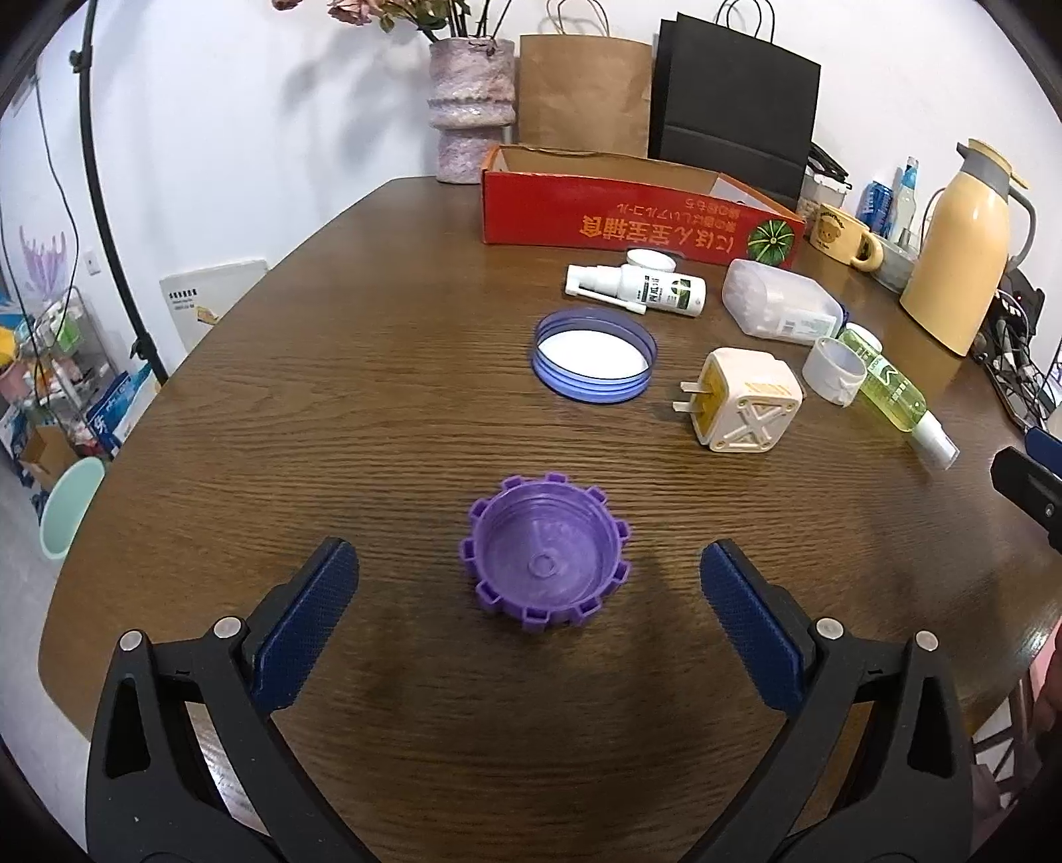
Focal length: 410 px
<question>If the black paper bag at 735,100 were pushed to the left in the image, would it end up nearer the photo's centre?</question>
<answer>Yes</answer>
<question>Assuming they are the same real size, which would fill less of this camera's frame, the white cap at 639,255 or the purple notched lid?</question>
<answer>The white cap</answer>
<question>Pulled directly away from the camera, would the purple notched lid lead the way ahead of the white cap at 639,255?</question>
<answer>No</answer>
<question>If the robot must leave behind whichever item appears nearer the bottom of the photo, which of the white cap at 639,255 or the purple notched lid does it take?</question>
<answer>The white cap</answer>
